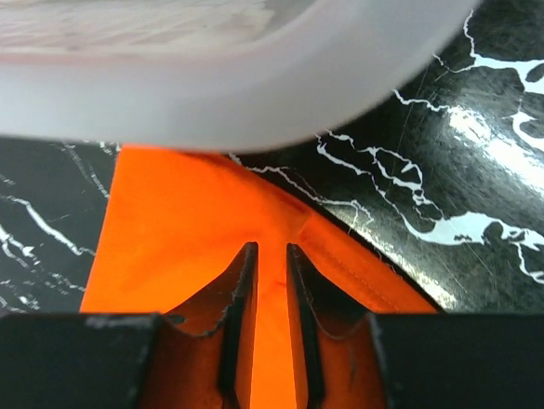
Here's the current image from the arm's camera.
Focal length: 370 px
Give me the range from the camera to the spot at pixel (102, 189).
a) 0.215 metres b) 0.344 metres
a) 0.215 metres
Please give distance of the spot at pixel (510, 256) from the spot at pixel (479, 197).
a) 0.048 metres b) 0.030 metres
b) 0.030 metres
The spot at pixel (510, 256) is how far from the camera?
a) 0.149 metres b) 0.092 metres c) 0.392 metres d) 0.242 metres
a) 0.149 metres
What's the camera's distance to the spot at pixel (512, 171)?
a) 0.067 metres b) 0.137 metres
b) 0.137 metres
